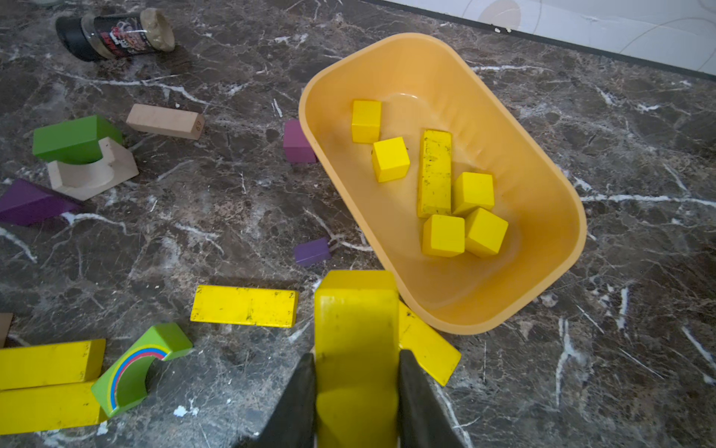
The longest side of the yellow bar block at x=222, y=304 is approximately 92 millimetres.
The distance from the camera to the orange-yellow tub at x=463, y=291 is 237 millimetres.
